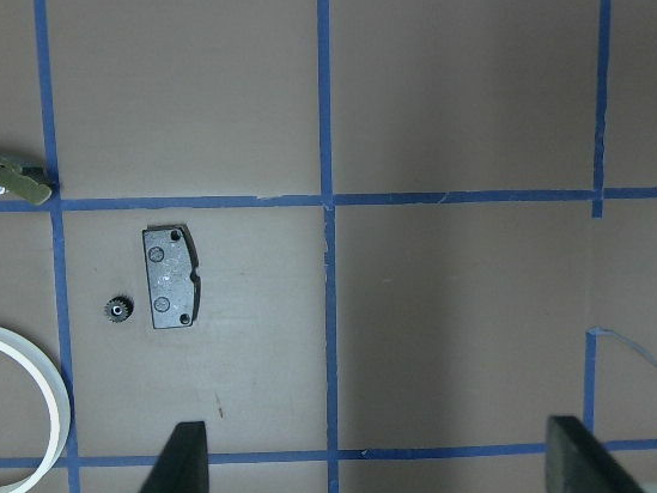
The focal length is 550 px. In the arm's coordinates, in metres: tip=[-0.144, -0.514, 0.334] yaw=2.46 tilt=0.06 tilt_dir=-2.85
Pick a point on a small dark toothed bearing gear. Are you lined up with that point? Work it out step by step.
Small dark toothed bearing gear: pixel (117, 311)
Where the gripper would land: (335, 269)
Error right in the image: about -0.194 m
Error up in the image: about -0.032 m
Image right, in the arm's axes = (cos(yaw), sin(yaw)) = (cos(2.46), sin(2.46)) = (-0.777, 0.630)
Image up, in the arm's axes = (-sin(yaw), cos(yaw)) = (-0.630, -0.777)
Move = error right * image right + error up * image up = -0.194 * (-0.777, 0.630) + (-0.032) * (-0.630, -0.777) = (0.171, -0.097) m
Target = tip + move = (-0.144, -0.514) + (0.171, -0.097) = (0.027, -0.611) m
Length of the move = sqrt(0.171^2 + (-0.097)^2) = 0.197 m
Lined up (within 0.02 m)? 0.197 >= 0.02, so no
